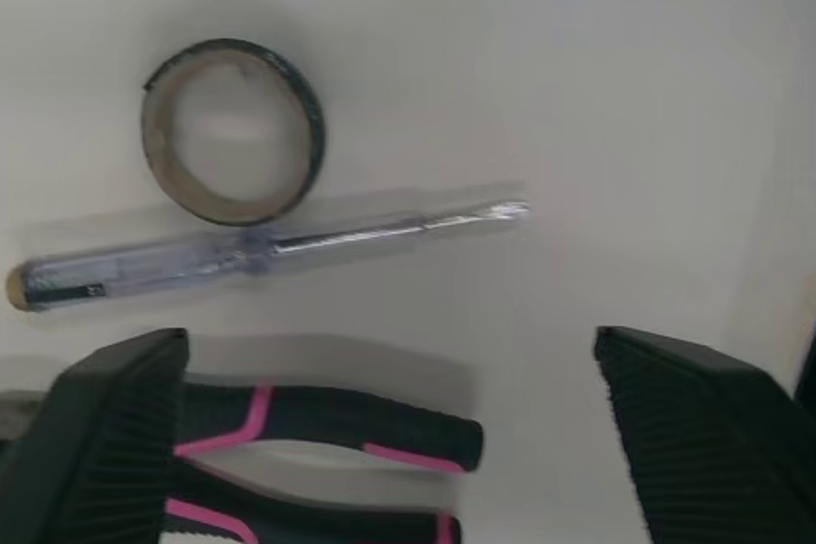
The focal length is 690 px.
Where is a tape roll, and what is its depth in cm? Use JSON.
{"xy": [215, 208], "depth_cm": 16.3}
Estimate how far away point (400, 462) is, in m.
0.190
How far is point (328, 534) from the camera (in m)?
0.181
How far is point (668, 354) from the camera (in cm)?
8.5
